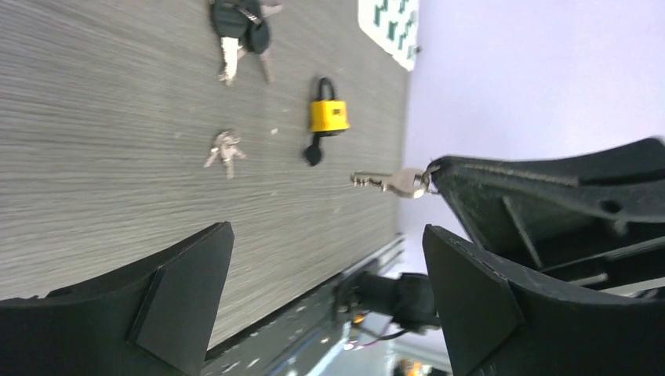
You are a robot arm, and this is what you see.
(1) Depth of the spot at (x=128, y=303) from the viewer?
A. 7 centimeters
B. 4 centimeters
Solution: A. 7 centimeters
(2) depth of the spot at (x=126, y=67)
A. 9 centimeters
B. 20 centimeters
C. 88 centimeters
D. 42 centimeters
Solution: B. 20 centimeters
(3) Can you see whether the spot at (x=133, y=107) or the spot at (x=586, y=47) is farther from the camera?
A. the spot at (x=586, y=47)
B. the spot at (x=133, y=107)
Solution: A. the spot at (x=586, y=47)
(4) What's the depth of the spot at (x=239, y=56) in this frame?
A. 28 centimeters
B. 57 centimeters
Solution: A. 28 centimeters
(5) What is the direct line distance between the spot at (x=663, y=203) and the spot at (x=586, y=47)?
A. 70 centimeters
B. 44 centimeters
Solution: A. 70 centimeters
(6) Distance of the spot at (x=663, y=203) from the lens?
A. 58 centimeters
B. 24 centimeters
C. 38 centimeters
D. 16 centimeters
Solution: D. 16 centimeters
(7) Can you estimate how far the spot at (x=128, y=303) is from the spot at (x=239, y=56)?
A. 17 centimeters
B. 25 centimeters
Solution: B. 25 centimeters
